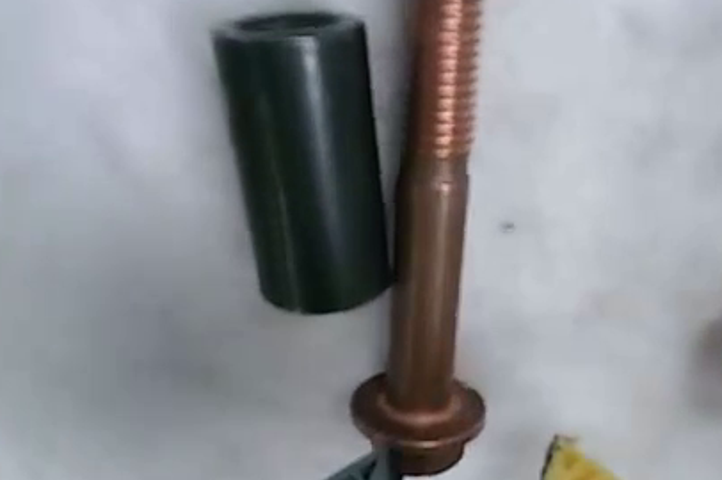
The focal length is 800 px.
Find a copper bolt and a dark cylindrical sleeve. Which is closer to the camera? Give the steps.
Copper bolt: pixel (415, 408), depth ~ 11.5 cm
Dark cylindrical sleeve: pixel (297, 68), depth ~ 8.9 cm
Compare the depths: 8.9 < 11.5
Answer: dark cylindrical sleeve
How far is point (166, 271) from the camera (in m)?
0.118
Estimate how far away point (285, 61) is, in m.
0.088
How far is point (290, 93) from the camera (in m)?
0.090
